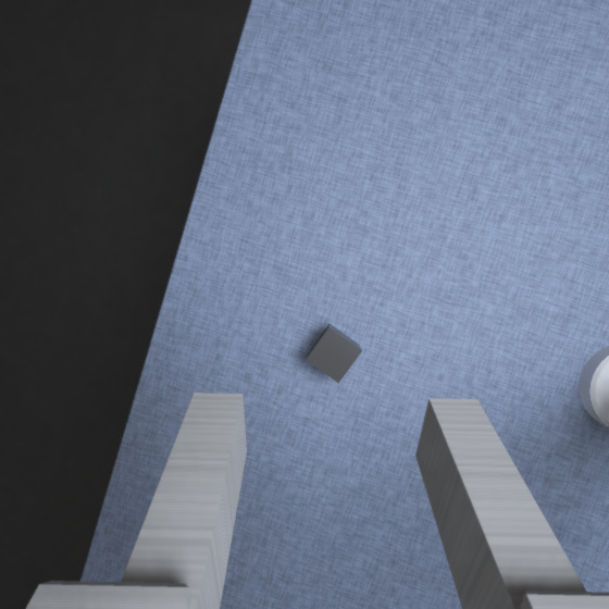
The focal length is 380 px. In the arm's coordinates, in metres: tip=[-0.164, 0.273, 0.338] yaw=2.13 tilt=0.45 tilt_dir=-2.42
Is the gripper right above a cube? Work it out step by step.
Cube: at (334, 352)
Spot straight below the gripper: (331, 322)
Error right in the image ≈ 0.003 m
Error up in the image ≈ -0.025 m
Image right, in the arm's axes = (cos(yaw), sin(yaw)) = (cos(2.13), sin(2.13)) = (-0.531, 0.848)
Image up, in the arm's axes = (-sin(yaw), cos(yaw)) = (-0.848, -0.531)
Move = error right * image right + error up * image up = 0.003 * (-0.531, 0.848) + (-0.025) * (-0.848, -0.531) = (0.020, 0.016) m
New position = tip + move = (-0.164, 0.273) + (0.020, 0.016) = (-0.144, 0.289) m
Length of the move = sqrt(0.020^2 + 0.016^2) = 0.026 m
Lined up (within 0.02 m)? 0.026 >= 0.02, so no
